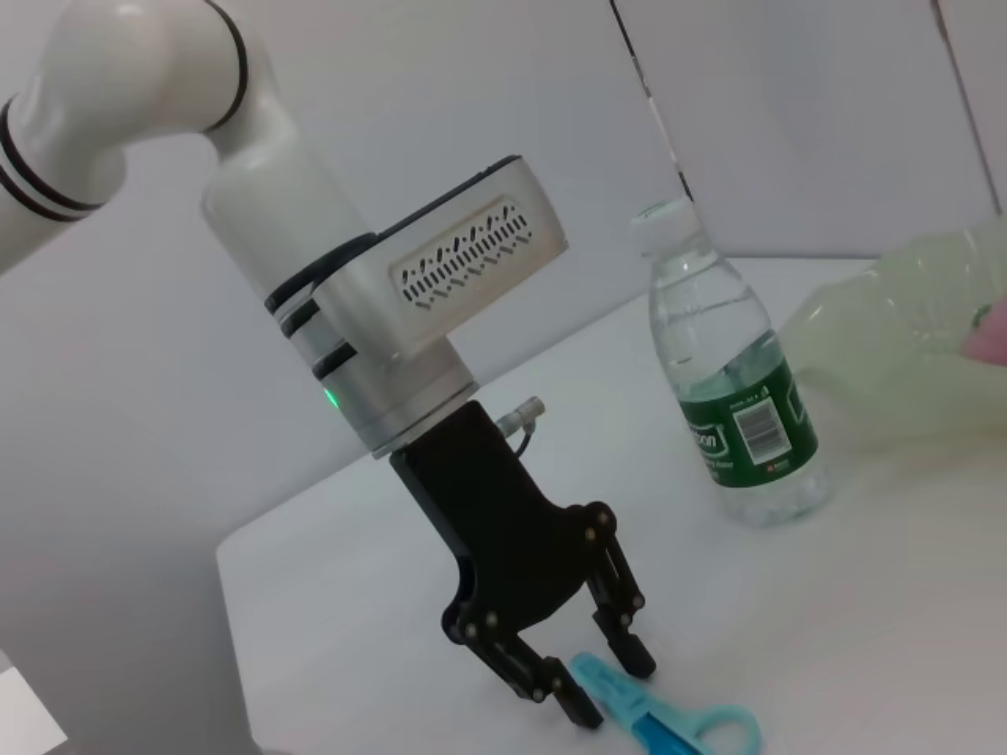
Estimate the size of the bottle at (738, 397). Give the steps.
Physical span: about 17.8 cm
Endpoints: (661, 205), (787, 519)
Span in pixels = sqrt((787 - 661)^2 + (519 - 205)^2) = 338 px
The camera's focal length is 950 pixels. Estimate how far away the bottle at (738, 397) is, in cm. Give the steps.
Depth = focal length * physical span / span in pixels = 950 * 17.8 / 338 = 50.0 cm
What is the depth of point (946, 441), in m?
0.515
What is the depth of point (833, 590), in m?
0.441
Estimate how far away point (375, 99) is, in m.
0.910
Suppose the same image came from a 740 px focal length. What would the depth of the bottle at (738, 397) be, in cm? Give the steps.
Depth = focal length * physical span / span in pixels = 740 * 17.8 / 338 = 39.0 cm
